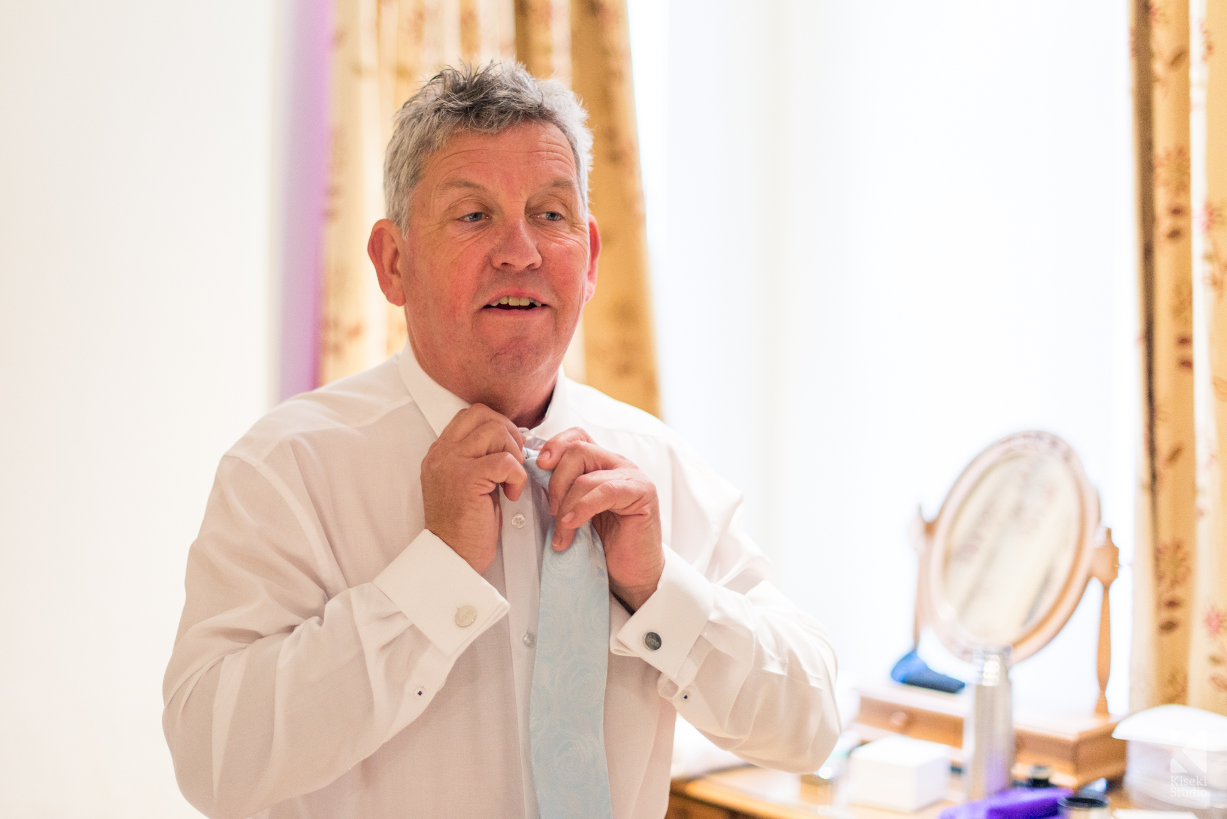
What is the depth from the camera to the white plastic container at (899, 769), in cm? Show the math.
Opposite edges: (848, 773), (950, 773)
True size parallel to the image plane ≈ 8.2 cm
Size in pixels = 950 - 848 = 102 px
Focal length ≈ 4020 px
Depth = focal length · true size / size in pixels = 4020 · 8.2 / 102 = 323.2 cm
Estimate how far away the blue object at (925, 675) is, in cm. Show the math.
Opposite edges: (901, 657), (956, 693)
True size parallel to the image plane ≈ 5.5 cm
Size in pixels = √((956 - 901)² + (693 - 657)²) = 66 px
Depth = focal length · true size / size in pixels = 4020 · 5.5 / 66 = 335.0 cm
